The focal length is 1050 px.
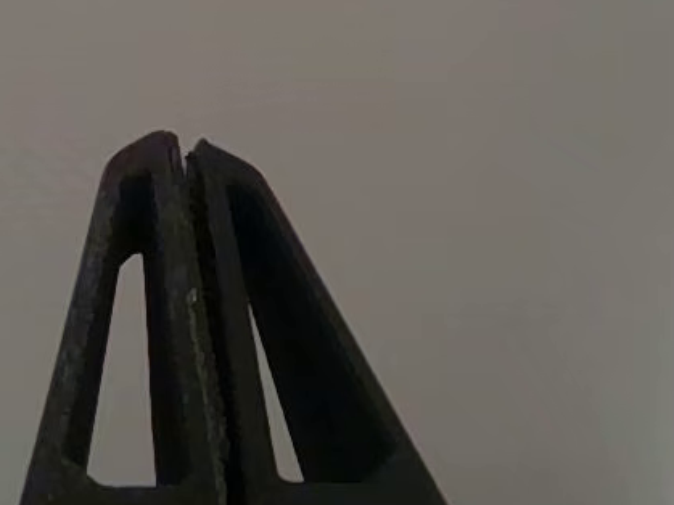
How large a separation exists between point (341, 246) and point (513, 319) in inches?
4.62

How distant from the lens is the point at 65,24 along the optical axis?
0.463 m

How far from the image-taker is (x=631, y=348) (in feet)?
2.178

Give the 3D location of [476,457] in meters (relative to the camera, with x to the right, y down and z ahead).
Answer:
(0.085, 0.135, 0.728)

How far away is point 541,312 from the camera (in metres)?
0.636

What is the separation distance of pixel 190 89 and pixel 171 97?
1.0 centimetres

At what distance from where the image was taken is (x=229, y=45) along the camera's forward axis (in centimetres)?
48.5

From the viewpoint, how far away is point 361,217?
569mm

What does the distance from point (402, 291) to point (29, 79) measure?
245mm

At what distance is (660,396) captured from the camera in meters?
0.698

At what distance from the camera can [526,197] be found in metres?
0.572

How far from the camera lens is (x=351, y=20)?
0.485 meters

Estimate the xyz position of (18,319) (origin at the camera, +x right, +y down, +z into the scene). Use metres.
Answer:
(-0.187, 0.041, 0.592)

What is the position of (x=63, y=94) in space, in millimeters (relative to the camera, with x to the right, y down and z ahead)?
(-132, -76, 489)

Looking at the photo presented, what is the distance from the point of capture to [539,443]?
2.368 feet
